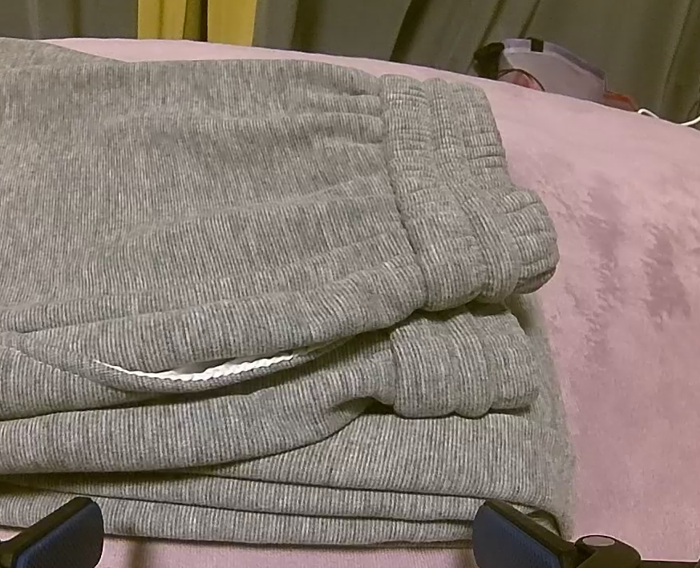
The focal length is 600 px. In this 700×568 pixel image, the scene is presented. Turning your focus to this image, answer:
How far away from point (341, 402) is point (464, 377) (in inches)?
1.46

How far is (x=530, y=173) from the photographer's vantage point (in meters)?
0.34

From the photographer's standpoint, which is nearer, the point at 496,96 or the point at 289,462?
the point at 289,462

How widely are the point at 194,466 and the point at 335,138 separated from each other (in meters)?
0.14

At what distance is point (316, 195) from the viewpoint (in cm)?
21.4

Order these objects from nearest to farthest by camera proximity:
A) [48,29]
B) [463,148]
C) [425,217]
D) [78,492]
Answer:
[78,492], [425,217], [463,148], [48,29]

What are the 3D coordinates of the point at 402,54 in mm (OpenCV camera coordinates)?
(108, -454, 1108)

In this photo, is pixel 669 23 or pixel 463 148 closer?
pixel 463 148

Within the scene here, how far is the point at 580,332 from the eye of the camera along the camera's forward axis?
0.810ft

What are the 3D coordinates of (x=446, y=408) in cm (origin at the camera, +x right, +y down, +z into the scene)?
(2.8, 3.6, 16.9)

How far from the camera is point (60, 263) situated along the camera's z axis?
7.70 inches

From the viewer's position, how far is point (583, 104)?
1.502 feet

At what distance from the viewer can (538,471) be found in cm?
16.5

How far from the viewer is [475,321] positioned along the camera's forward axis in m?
0.18

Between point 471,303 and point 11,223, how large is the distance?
17.3 centimetres

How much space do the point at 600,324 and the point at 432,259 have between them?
0.12m

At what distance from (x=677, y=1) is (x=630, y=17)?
0.11 metres

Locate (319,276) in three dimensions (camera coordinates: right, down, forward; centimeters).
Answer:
(-0.9, -0.2, 17.8)

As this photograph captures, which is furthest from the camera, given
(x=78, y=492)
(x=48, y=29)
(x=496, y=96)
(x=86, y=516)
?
(x=48, y=29)

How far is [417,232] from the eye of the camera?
0.593ft

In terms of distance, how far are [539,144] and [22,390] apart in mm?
338

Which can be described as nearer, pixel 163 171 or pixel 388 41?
pixel 163 171

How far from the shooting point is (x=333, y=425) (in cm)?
16.2
